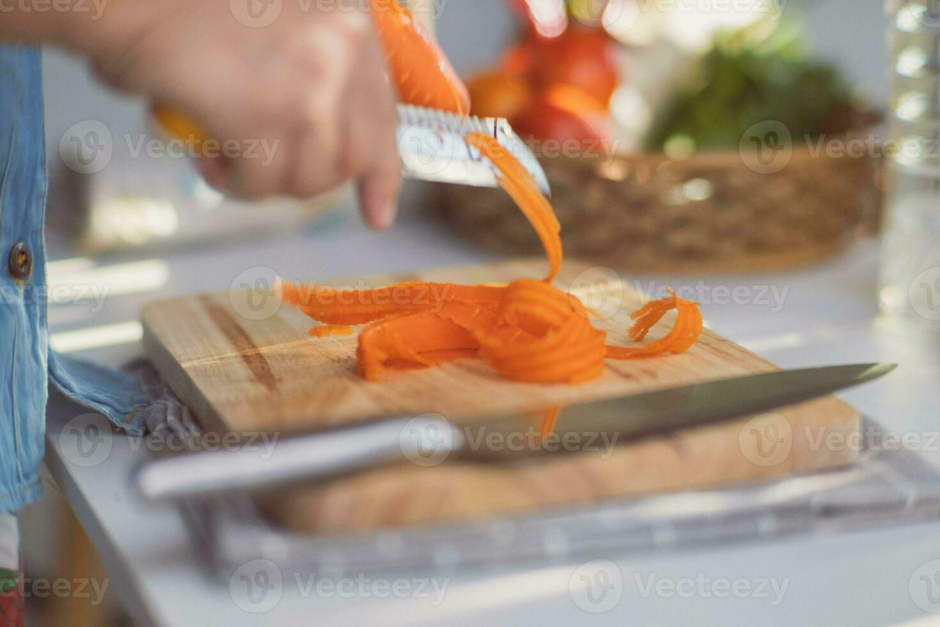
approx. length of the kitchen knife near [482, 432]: 308 mm
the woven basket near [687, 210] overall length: 279 mm
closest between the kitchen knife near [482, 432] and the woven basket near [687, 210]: the kitchen knife
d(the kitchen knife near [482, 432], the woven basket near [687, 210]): 395 mm
